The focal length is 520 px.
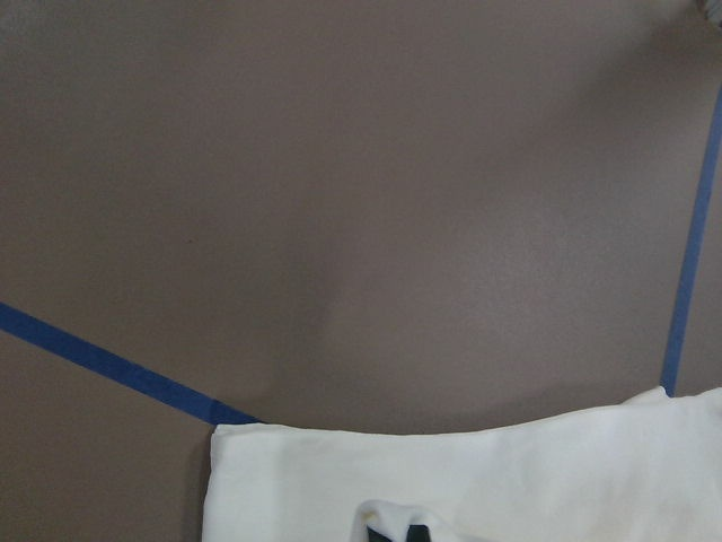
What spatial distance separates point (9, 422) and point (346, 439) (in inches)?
5.45

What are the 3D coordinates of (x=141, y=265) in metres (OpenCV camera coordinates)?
(-0.100, -0.004, 0.239)

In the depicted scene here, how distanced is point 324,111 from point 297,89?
0.018 m

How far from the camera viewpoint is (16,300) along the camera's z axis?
0.732ft

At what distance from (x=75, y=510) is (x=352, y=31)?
27.3 cm

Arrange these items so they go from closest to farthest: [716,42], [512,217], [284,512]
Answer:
[284,512], [512,217], [716,42]

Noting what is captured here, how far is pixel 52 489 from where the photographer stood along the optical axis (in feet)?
0.685

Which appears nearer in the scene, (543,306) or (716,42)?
(543,306)

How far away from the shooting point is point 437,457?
241mm

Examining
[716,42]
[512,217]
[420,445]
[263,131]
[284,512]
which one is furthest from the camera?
[716,42]

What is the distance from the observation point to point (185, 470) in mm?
222

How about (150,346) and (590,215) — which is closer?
(150,346)

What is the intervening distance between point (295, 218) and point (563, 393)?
164mm

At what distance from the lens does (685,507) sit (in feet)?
0.880

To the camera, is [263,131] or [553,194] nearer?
[263,131]

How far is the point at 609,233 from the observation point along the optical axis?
305 millimetres

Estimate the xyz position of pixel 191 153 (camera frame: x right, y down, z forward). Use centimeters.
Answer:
(-8.4, -6.0, 25.9)

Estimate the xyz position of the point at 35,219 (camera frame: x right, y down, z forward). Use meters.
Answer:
(-0.146, -0.024, 0.234)

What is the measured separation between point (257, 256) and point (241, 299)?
0.88 inches

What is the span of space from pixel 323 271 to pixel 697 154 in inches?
10.27

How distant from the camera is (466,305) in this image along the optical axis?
10.68 inches

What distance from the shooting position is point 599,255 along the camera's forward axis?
0.299 m

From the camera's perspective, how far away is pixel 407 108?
0.968 feet
